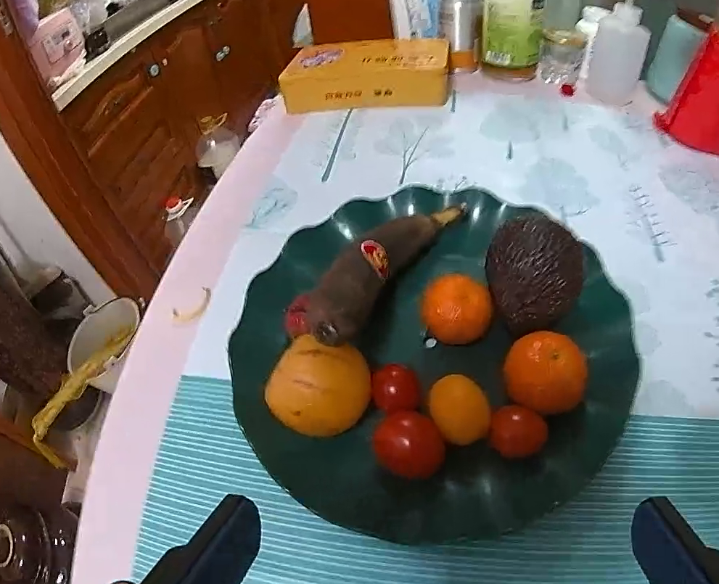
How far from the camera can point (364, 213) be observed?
12.51 inches

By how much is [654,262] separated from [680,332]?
6.5 cm

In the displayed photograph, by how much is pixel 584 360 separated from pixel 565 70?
41.7 cm

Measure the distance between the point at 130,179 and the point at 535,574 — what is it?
133.8 cm

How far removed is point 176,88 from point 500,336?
147.2 cm

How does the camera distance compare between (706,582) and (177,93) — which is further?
(177,93)

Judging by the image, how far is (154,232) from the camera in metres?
1.29

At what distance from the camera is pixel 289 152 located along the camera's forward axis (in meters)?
0.43

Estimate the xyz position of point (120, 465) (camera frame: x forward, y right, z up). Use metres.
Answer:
(0.253, -0.166, -0.105)

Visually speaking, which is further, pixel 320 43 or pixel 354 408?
pixel 320 43

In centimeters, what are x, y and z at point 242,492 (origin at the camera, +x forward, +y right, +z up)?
(23.0, -7.0, -10.9)

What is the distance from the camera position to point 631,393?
7.93 inches

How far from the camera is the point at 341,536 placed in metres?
0.21

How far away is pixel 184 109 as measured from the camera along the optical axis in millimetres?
1382

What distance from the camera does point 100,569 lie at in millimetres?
211

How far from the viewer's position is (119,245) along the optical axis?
1.07 m

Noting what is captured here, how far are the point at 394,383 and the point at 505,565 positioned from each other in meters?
0.11

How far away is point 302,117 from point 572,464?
0.44 meters

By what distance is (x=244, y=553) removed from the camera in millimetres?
95

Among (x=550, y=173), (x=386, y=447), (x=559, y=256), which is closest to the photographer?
(x=386, y=447)

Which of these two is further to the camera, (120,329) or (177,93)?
(177,93)

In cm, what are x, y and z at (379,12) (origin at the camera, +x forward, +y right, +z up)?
(52.3, 0.7, 38.3)

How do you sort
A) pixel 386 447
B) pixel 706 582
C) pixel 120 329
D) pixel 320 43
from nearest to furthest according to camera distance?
pixel 706 582, pixel 386 447, pixel 320 43, pixel 120 329
